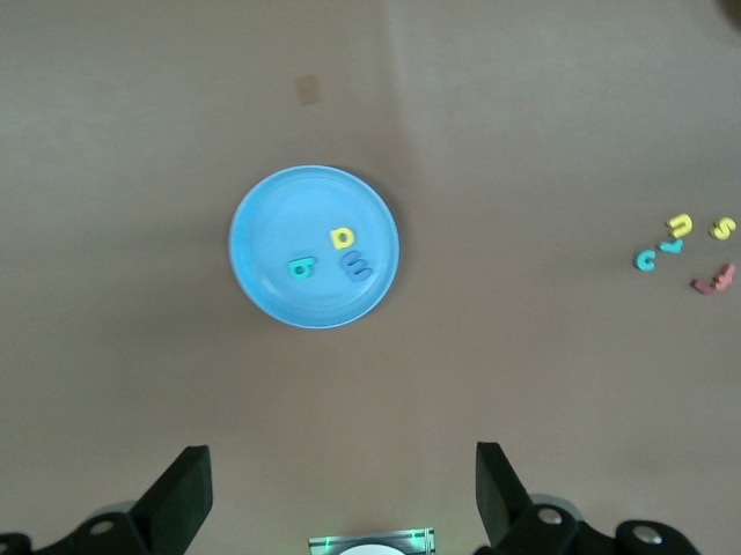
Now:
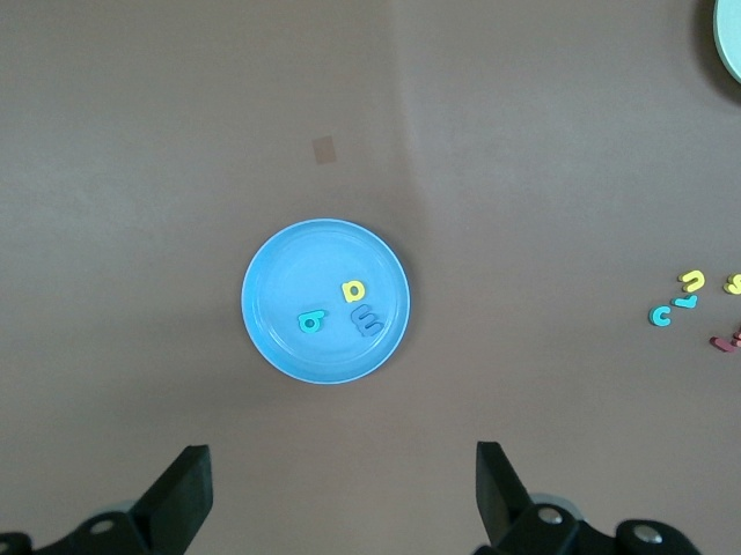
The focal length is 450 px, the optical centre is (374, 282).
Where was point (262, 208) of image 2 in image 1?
[246, 153]
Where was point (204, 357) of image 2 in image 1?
[196, 304]
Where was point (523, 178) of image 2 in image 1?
[517, 120]
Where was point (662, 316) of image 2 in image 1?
[647, 260]
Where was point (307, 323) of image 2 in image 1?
[297, 269]
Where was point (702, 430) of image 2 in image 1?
[674, 366]
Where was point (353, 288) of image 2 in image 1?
[342, 235]
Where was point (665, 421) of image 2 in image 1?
[640, 358]
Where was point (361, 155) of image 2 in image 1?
[348, 95]
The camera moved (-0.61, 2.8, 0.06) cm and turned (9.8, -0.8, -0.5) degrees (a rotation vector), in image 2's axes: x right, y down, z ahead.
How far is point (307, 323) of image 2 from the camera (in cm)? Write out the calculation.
In image 1: (297, 269)
Lens distortion: small
With the camera's turn undone = (297, 269) rotated by (-9.8, 0.8, 0.5) degrees = (303, 346)
Shift in y = 346 - 323 = 23 px
Pixels from centre = 346 - 282 = 64 px
Depth = (focal length * move down - pixels from centre * move ahead) / shift = (450 * 2.8 - 64 * 0.06) / 23 = (1260 - 3.84) / 23 = 1256.16 / 23 = 54.6 cm
